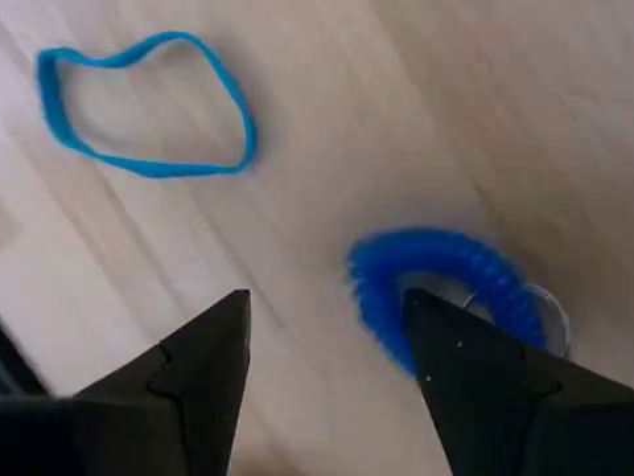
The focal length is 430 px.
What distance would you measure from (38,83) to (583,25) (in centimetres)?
13.9

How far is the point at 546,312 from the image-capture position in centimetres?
10.5

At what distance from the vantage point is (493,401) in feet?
0.23

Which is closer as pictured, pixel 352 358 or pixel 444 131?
pixel 444 131

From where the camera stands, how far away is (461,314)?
0.295ft

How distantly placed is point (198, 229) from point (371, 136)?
57 millimetres

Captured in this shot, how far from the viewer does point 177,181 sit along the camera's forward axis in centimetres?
12.2

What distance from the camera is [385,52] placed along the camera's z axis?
0.318 feet

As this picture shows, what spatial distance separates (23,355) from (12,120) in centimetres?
9.6

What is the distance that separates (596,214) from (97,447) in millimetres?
102

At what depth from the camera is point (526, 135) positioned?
0.10m

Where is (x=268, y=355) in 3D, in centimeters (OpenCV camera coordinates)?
(-1.5, 3.6, 13.2)

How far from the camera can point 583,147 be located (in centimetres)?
9.3

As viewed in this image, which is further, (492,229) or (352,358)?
(352,358)

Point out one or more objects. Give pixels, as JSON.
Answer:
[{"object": "blue coil ring", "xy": [453, 284]}]

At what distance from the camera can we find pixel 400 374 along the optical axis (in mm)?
122

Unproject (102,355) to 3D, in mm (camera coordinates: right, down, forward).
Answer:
(-80, 43, 155)

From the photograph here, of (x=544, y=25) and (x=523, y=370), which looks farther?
(x=544, y=25)
